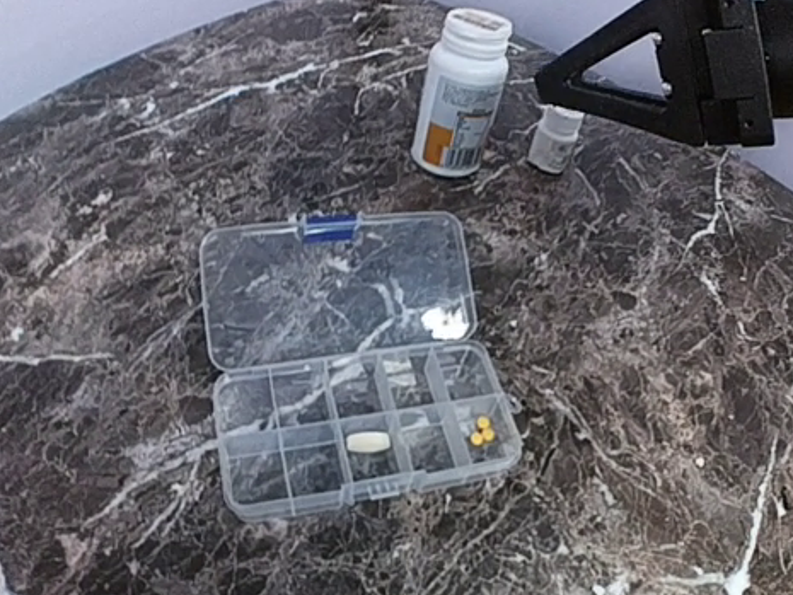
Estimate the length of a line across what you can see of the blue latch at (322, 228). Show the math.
True span ≈ 2.6 cm
Endpoints: (302, 229), (355, 227)
Span in pixels = √((355 − 302)² + (229 − 227)²) = 53 px
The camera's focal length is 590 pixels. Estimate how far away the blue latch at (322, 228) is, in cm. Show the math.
Depth = focal length × true span / span in pixels = 590 × 2.6 / 53 = 28.9 cm
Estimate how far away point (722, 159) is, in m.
0.485
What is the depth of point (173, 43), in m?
0.439
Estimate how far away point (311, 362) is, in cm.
26.4
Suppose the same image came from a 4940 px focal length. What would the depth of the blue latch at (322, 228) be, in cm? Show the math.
Depth = focal length × true span / span in pixels = 4940 × 2.6 / 53 = 242.3 cm
